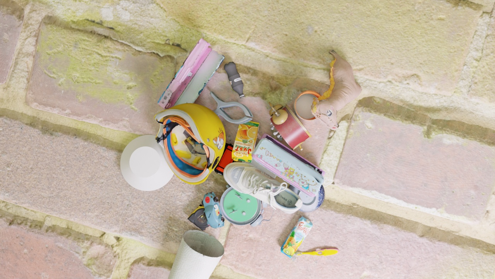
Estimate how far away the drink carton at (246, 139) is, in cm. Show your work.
Endpoints: (250, 121), (240, 161)
Real size ~ 12.1 cm
Size in the image = sqrt((250 - 240)**2 + (161 - 121)**2) = 41 px
Focal length ~ 350 px
Distance = focal length * real size / size in the image = 350 * 12.1 / 41 = 103.3 cm
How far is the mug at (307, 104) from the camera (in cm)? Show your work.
Endpoints: (308, 90), (308, 120)
Real size ~ 8.5 cm
Size in the image = 120 - 90 = 30 px
Distance = focal length * real size / size in the image = 350 * 8.5 / 30 = 99.2 cm
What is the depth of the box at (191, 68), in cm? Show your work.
Endpoints: (208, 43), (164, 108)
Real size ~ 23.3 cm
Size in the image = sqrt((208 - 164)**2 + (108 - 43)**2) = 78 px
Distance = focal length * real size / size in the image = 350 * 23.3 / 78 = 104.6 cm
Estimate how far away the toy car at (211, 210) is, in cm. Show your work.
Endpoints: (207, 193), (217, 228)
Real size ~ 10.8 cm
Size in the image = sqrt((217 - 207)**2 + (228 - 193)**2) = 36 px
Distance = focal length * real size / size in the image = 350 * 10.8 / 36 = 105.0 cm
